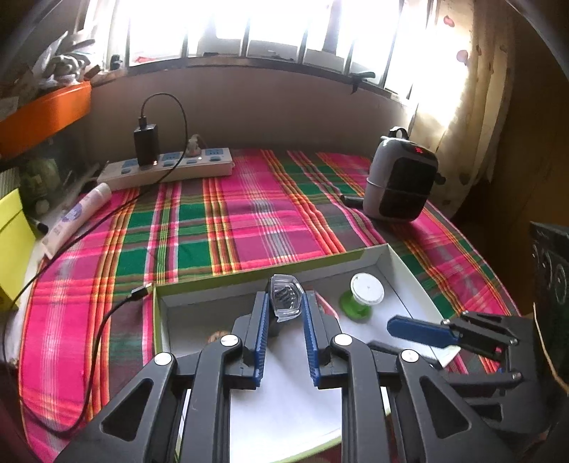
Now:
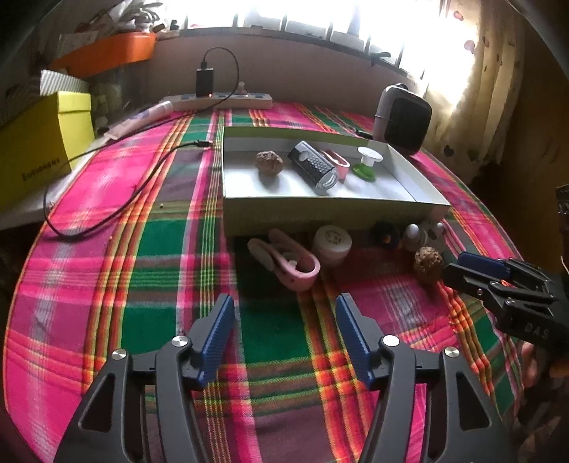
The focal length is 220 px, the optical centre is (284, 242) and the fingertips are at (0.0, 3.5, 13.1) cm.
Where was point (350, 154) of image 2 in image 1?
[336, 270]
